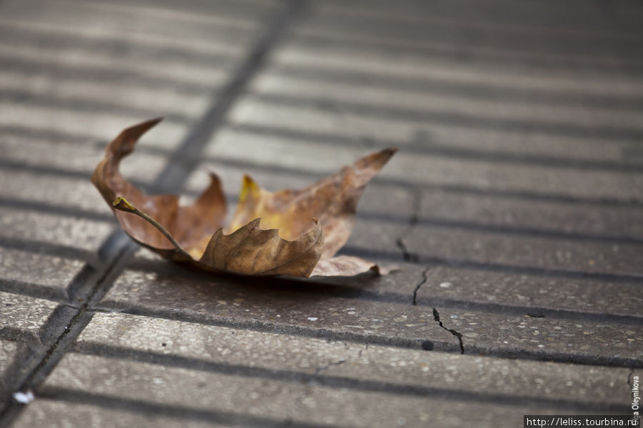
### For this image, determine the depth of the leaf stem. Answer in inches.
Its depth is about 16.7 inches.

### Grasp planning: width of the leaf stem, in inches?
Close to 0.1 inches.

